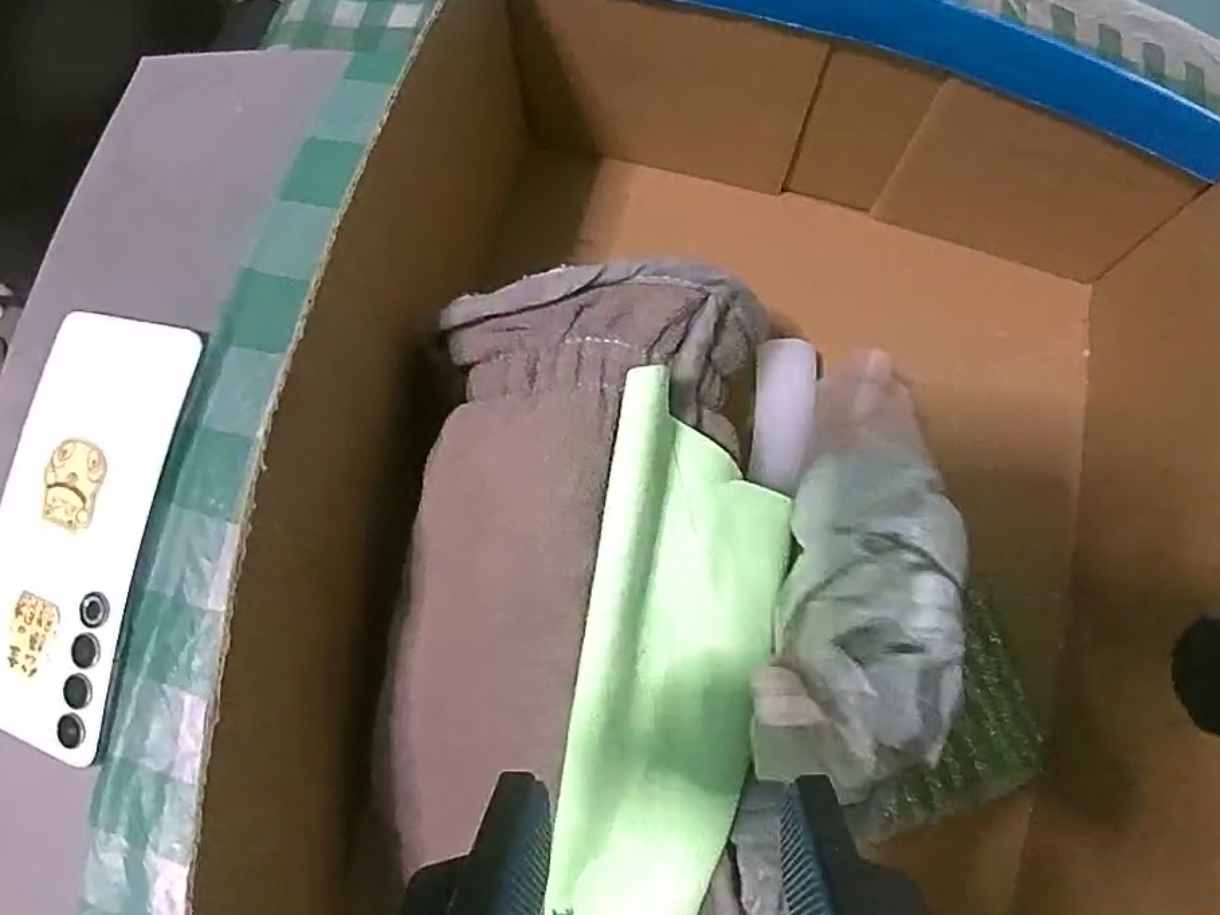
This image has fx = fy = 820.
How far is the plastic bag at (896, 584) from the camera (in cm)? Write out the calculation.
Actual size ≈ 4.3 cm
Edge pixels: (796, 562), (961, 599)
Size in the image = sqrt((961 - 796)^2 + (599 - 562)^2) = 169 px
Distance from the camera = focal length * actual size / size in the image = 820 * 4.3 / 169 = 20.9 cm
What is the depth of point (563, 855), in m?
0.20
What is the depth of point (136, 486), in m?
0.24
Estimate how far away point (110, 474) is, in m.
0.24
